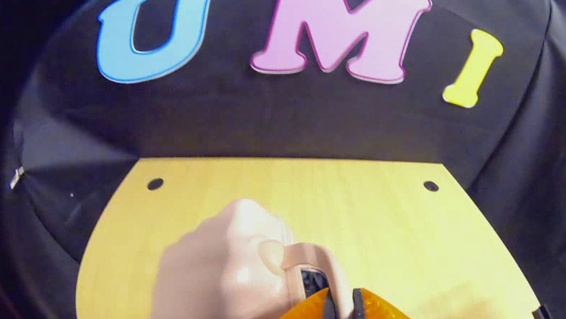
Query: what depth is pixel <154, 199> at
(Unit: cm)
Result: 55.8 cm.
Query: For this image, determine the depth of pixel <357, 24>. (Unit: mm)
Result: 396 mm.
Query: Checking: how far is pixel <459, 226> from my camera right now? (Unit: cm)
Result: 45.8 cm.
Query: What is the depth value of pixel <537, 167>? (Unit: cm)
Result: 43.8 cm.
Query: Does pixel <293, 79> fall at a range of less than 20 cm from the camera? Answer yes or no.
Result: No.
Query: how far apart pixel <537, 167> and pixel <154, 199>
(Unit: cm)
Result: 127.8 cm.
